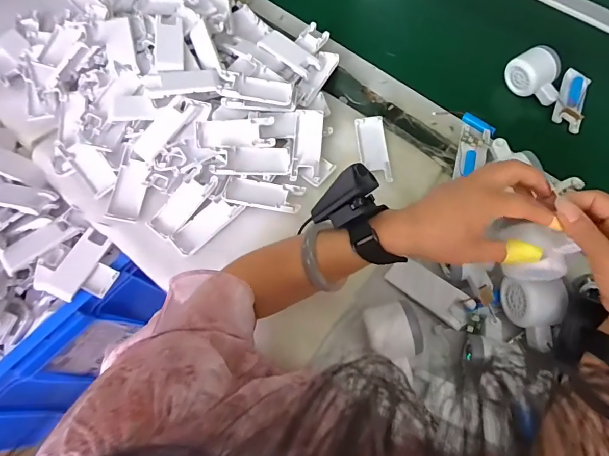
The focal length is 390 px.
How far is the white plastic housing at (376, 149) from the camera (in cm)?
55.0
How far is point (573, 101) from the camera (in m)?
0.574
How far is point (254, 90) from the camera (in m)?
0.561
